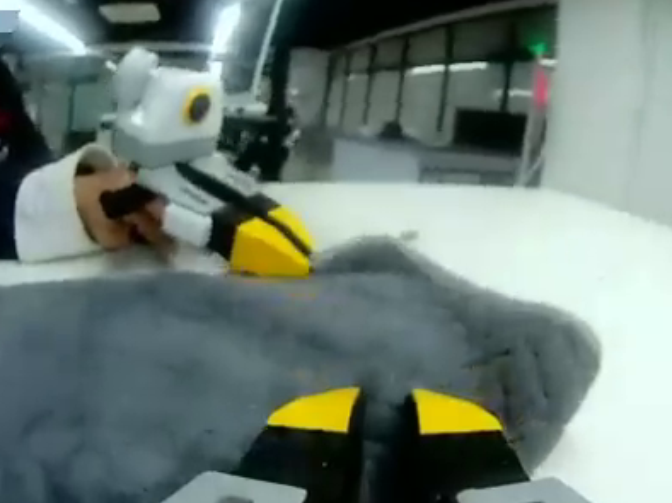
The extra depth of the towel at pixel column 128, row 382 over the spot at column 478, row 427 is 27 millimeters.
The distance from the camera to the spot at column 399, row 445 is 100 millimeters.
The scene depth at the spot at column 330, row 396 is 109 millimeters.
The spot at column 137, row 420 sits 103 millimeters from the camera.
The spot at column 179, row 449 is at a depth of 97 millimeters.
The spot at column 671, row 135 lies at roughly 1444 millimeters from the camera.
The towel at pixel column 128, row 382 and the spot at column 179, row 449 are 35 millimeters apart.
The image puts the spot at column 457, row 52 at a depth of 3528 millimeters.
